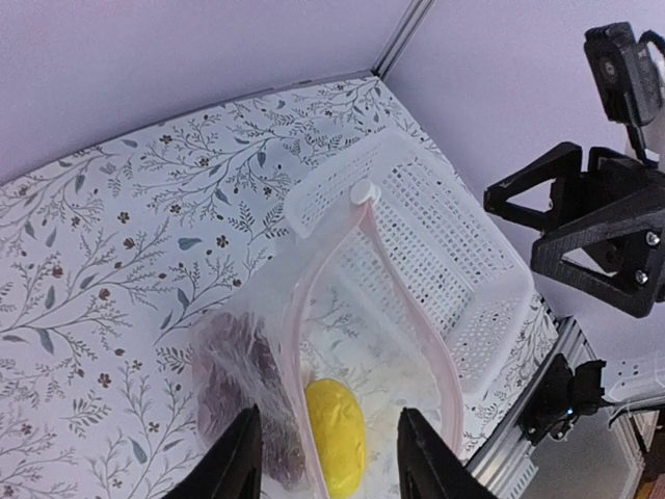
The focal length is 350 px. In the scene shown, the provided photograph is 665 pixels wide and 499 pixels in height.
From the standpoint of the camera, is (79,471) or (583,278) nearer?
(583,278)

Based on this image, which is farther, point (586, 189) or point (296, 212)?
point (296, 212)

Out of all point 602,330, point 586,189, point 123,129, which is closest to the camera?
point 586,189

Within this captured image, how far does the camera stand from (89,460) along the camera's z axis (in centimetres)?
28.9

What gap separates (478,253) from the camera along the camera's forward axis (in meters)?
0.556

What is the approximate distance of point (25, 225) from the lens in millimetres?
360

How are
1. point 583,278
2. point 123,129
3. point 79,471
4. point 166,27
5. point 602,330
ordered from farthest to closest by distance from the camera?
1. point 602,330
2. point 123,129
3. point 166,27
4. point 79,471
5. point 583,278

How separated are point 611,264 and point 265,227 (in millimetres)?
419

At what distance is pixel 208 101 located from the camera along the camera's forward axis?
0.553m

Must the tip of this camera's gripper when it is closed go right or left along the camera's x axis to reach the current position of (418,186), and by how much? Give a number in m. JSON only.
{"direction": "right", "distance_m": 0.143}

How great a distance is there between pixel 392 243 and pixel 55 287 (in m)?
0.497

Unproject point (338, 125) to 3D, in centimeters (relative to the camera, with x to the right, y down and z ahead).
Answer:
(1.6, -22.1, 63.0)

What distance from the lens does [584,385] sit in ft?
1.467

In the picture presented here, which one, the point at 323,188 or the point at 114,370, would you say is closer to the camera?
the point at 114,370

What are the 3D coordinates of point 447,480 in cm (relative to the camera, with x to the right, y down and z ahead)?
(2.4, 4.7, 5.8)

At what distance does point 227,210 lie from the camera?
0.482 m

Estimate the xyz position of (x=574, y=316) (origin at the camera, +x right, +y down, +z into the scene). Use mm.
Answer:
(564, 165, 673)

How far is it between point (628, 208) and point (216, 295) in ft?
1.388

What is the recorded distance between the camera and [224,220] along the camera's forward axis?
474mm

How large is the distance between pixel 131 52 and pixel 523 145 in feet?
2.276

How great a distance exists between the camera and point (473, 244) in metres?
0.557

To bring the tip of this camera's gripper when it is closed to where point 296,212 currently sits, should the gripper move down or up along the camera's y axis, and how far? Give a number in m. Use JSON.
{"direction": "up", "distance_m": 0.089}

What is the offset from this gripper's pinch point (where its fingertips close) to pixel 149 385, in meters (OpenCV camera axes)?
(-0.210, 0.111, 0.261)

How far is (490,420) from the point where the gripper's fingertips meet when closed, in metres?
0.531

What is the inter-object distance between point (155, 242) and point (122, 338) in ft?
0.431

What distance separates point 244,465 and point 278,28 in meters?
0.590

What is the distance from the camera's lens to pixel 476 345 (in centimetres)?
47.1
